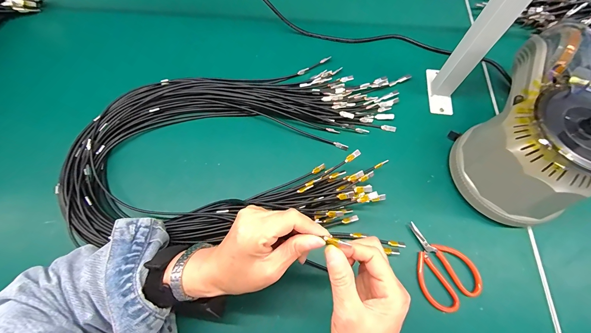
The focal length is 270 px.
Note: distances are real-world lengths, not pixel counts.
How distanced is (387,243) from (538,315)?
200mm

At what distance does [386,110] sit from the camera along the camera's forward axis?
45.6 cm

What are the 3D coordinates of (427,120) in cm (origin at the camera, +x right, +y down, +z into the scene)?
(22.9, -8.0, 46.2)

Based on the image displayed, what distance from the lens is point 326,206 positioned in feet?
1.257

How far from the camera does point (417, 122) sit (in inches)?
18.11

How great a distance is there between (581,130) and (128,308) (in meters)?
0.511

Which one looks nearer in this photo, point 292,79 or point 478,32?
point 478,32

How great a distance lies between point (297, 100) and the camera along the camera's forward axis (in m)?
0.462

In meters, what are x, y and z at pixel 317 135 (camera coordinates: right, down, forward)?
(0.038, -0.053, 0.451)

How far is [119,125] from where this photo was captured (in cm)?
44.0

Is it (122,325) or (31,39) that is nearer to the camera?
(122,325)

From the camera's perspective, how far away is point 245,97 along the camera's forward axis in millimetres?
457

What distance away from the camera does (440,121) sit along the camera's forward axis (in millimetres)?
460

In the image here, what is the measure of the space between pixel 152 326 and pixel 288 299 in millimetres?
161

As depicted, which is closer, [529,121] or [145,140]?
[529,121]

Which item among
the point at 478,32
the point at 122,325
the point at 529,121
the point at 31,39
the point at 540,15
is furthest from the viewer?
the point at 31,39

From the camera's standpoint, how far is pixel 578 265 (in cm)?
37.1

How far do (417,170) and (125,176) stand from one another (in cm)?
47.0

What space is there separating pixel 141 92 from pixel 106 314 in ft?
1.119

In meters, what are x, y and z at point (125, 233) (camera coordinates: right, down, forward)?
(-0.194, 0.077, 0.302)

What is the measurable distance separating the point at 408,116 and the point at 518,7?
0.192 metres

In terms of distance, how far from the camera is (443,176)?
0.419 metres

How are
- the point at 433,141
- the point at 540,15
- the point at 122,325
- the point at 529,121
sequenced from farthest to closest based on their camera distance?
the point at 540,15 > the point at 433,141 > the point at 529,121 > the point at 122,325
